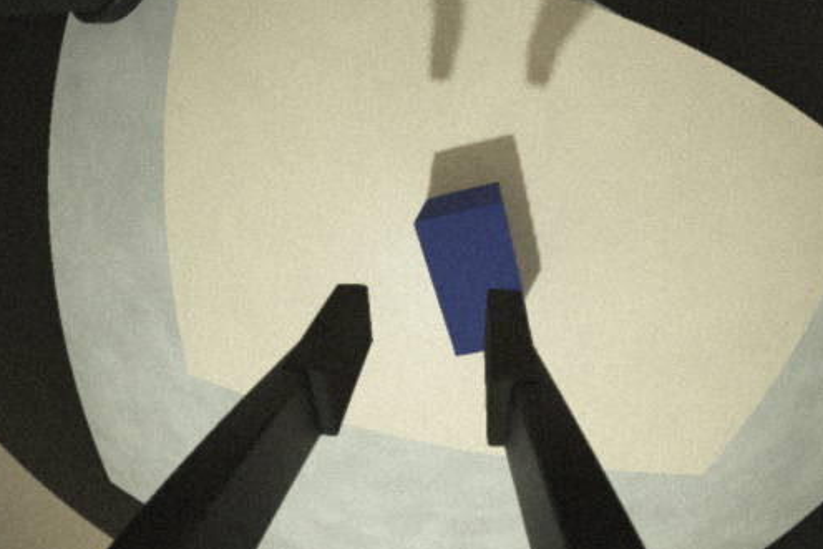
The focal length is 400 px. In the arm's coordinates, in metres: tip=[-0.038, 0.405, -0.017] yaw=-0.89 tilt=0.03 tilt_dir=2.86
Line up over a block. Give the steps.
Block: at (467, 257)
Going straight down, the gripper lands at: (449, 229)
Error right in the picture ≈ 0.008 m
Error up in the picture ≈ -0.013 m
Picture right, in the arm's axes = (cos(yaw), sin(yaw)) = (cos(-0.89), sin(-0.89)) = (0.629, -0.777)
Picture up, in the arm's axes = (-sin(yaw), cos(yaw)) = (0.777, 0.629)
Move = error right × picture right + error up × picture up = 0.008 × (0.629, -0.777) + (-0.013) × (0.777, 0.629) = (-0.005, -0.014) m
New position = tip + move = (-0.038, 0.405) + (-0.005, -0.014) = (-0.043, 0.391) m
Distance to move = √((-0.005)² + (-0.014)²) = 0.015 m
Lined up before moving (within 0.02 m)? 0.015 < 0.02, so yes
